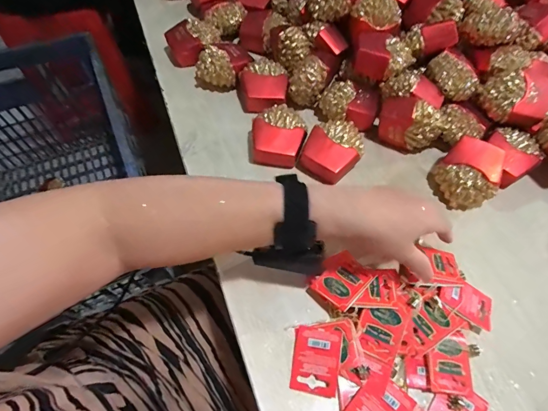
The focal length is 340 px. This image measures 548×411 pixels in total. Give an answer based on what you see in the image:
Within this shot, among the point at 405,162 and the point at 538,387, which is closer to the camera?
the point at 538,387

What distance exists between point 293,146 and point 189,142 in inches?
5.88

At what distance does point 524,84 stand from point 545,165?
111mm

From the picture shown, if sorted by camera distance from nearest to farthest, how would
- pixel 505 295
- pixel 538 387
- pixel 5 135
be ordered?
pixel 538 387 < pixel 505 295 < pixel 5 135

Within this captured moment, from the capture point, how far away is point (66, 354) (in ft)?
1.37

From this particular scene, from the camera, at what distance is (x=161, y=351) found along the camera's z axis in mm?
472

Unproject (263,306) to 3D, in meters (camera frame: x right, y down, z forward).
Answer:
(-0.011, 0.110, 0.375)

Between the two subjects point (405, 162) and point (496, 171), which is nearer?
point (496, 171)

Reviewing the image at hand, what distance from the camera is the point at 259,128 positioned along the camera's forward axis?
0.45m

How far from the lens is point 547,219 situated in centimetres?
42.2

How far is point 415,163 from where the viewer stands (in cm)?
47.3

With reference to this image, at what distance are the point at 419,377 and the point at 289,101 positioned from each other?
14.93 inches

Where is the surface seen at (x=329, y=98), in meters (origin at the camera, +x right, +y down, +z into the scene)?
(0.079, -0.152, 0.483)

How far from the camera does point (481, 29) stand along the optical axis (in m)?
0.46

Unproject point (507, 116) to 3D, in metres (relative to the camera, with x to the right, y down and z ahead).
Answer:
(0.314, -0.120, 0.441)

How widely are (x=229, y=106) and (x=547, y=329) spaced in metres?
0.49

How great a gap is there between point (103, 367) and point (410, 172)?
457mm

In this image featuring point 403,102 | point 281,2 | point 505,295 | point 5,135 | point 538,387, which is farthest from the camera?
point 5,135

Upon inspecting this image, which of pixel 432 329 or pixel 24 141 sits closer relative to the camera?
pixel 432 329

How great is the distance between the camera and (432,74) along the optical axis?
0.46 meters

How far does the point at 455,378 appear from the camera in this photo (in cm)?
32.2

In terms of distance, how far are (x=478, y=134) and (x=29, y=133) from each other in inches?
57.61

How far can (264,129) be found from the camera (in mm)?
450
